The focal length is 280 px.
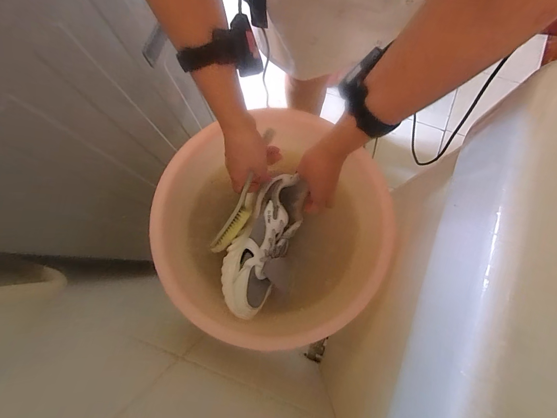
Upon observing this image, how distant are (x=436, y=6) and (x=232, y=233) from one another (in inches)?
15.15

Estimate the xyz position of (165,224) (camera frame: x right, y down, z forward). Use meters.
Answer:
(-0.180, 0.024, 0.442)

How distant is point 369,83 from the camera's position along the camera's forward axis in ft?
1.012

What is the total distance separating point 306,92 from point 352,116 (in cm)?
33.7

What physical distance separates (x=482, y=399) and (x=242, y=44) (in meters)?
0.418

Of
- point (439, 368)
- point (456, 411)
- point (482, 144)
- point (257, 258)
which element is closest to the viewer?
point (456, 411)

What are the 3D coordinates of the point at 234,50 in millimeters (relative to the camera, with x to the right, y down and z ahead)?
(-54, -196, 342)

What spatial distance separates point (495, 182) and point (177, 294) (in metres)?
0.409

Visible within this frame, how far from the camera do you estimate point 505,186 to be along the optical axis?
21.5 centimetres

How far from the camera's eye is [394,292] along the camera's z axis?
39.2 cm

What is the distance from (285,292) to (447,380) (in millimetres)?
305

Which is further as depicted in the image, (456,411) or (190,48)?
(190,48)

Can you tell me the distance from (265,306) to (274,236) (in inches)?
4.78

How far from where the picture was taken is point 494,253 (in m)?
0.205

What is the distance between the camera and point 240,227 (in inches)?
18.56

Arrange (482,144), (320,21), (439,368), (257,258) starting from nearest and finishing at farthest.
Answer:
(439,368)
(482,144)
(257,258)
(320,21)

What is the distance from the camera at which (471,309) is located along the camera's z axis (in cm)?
20.5

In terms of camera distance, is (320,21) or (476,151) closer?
(476,151)

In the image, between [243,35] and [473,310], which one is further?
[243,35]

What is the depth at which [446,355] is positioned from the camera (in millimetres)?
212

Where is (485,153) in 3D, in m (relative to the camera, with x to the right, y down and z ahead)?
(0.186, -0.050, 0.248)

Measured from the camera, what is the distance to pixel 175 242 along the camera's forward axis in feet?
1.480

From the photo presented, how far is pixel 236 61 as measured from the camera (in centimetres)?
34.6
